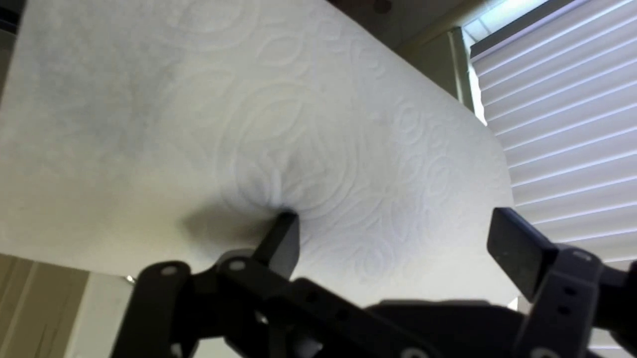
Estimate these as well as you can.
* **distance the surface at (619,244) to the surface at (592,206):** 3.7 centimetres
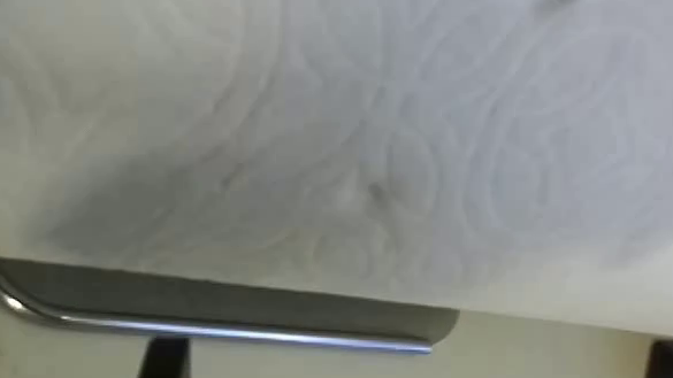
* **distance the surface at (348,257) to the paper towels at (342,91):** 4.5 centimetres
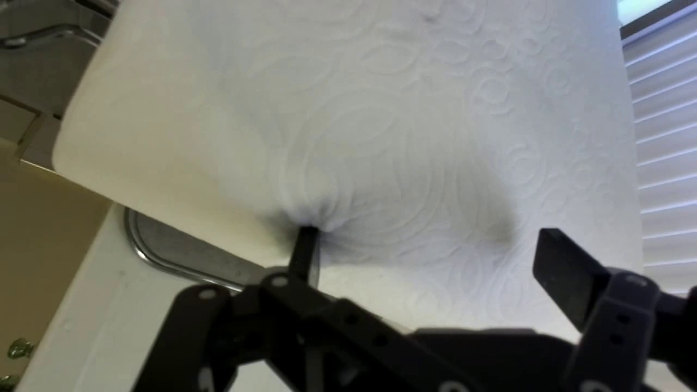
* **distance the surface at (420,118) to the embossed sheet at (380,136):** 1.8 centimetres
